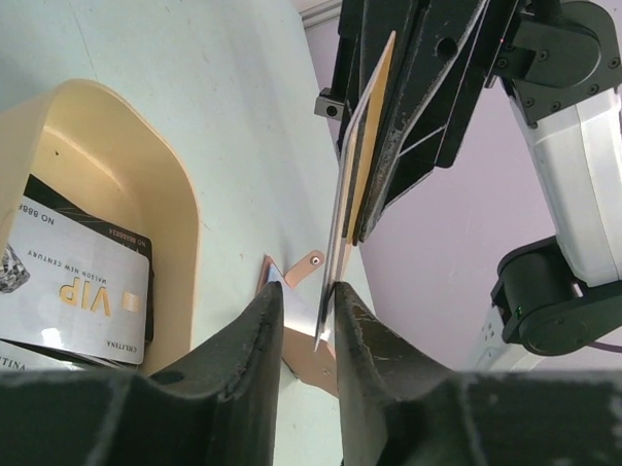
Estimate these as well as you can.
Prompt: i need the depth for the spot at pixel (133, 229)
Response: 242 mm.

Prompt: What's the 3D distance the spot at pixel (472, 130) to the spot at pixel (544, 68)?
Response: The distance is about 648 mm.

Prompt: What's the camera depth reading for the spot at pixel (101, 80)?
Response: I'd say 262 mm.

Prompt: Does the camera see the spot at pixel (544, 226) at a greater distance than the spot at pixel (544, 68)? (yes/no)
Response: yes

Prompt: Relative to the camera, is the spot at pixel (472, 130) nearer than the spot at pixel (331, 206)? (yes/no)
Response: no

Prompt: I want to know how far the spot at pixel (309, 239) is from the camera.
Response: About 583 mm.

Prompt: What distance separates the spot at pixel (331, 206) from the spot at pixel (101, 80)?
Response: Somewhere around 504 mm.

